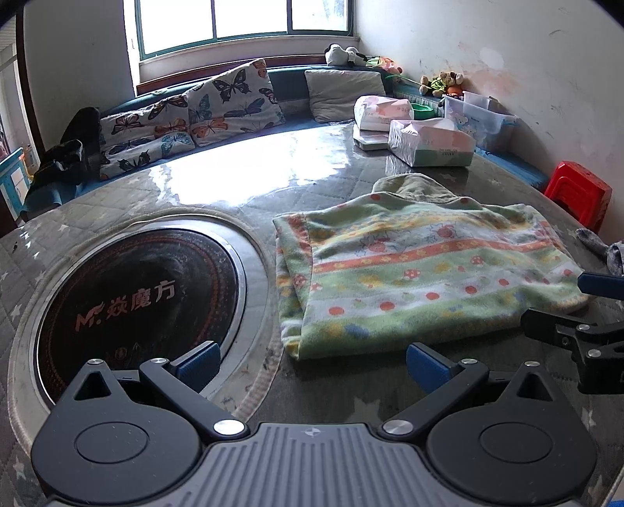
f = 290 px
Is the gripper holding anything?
No, the jaws in the foreground are open with nothing held between them.
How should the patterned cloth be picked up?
Pinch a raised fold or edge of the fabric gently and lift it slowly so it doesn't drag other items along.
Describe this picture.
A black gripper with blue pads faces a table with a round black hotplate, a patterned cloth and tissue packs, with a cushioned seat and a window behind.
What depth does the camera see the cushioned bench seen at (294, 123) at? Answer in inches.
64.5
